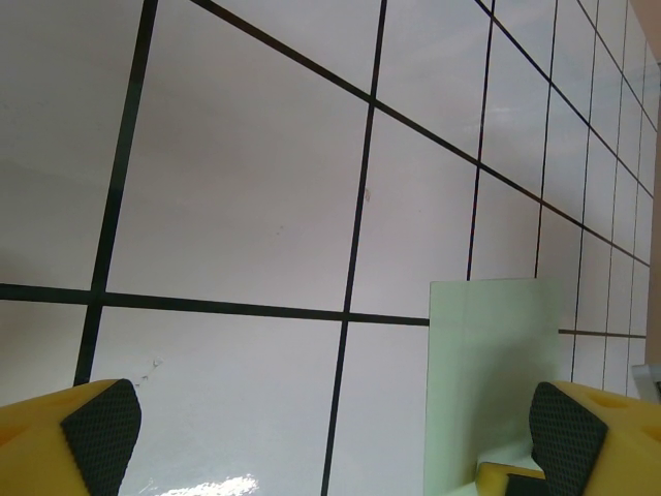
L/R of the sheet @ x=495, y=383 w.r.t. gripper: right
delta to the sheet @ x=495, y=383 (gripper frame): right: 110 mm, then down: 130 mm, then forward: 137 mm
